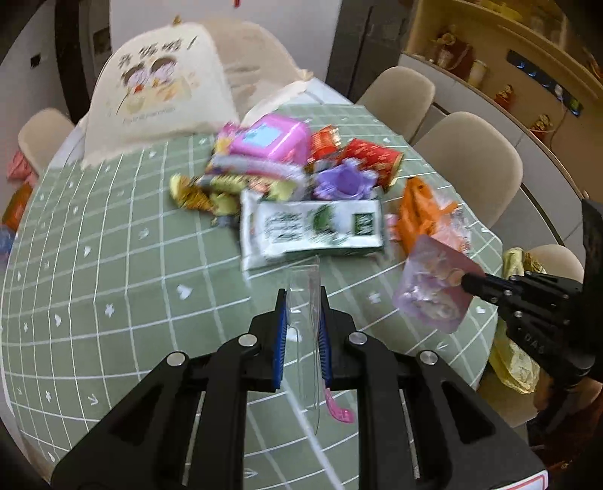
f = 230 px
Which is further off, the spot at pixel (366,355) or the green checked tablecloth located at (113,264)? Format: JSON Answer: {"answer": "green checked tablecloth located at (113,264)"}
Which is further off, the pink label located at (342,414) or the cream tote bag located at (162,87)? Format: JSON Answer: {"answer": "cream tote bag"}
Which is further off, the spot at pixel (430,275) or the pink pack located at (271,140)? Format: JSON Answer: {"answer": "pink pack located at (271,140)"}
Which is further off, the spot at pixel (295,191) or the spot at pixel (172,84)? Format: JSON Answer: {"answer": "spot at pixel (172,84)"}
